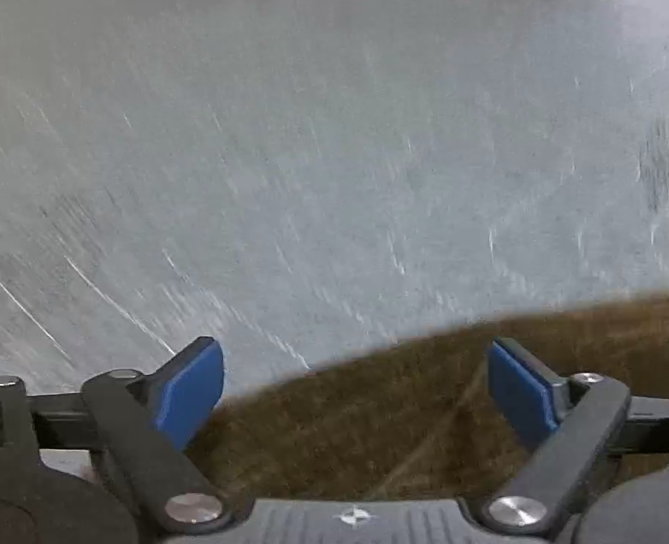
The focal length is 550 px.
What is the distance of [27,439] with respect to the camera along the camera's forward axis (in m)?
0.073

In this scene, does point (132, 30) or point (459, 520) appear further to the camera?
point (132, 30)

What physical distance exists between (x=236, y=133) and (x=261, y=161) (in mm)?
29

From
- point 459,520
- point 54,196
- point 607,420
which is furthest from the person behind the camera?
point 54,196

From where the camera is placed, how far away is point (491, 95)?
36.8 cm

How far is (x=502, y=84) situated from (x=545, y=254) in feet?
0.496

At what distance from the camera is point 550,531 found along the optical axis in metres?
0.059

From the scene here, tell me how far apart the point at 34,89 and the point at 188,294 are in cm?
21.0

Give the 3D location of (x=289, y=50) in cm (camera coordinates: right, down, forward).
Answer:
(-3.4, -15.9, 37.4)

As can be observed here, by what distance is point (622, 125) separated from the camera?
0.368 meters

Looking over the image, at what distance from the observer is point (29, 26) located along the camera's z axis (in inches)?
14.70

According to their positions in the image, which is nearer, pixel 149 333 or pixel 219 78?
pixel 149 333

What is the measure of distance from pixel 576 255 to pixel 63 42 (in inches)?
15.62

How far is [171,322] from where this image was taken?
0.842ft

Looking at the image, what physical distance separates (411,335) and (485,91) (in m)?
0.205

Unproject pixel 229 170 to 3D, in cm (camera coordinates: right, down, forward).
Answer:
(-6.1, -5.7, 31.0)

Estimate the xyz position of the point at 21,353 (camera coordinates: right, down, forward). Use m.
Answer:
(-0.154, 0.044, 0.237)

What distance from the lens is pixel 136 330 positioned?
0.827ft

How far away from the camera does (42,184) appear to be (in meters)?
0.291

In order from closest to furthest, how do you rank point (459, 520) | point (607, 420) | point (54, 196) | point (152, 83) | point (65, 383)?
1. point (459, 520)
2. point (607, 420)
3. point (65, 383)
4. point (54, 196)
5. point (152, 83)

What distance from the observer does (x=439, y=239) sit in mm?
297

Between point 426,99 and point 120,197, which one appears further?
point 426,99

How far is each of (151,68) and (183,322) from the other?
199mm
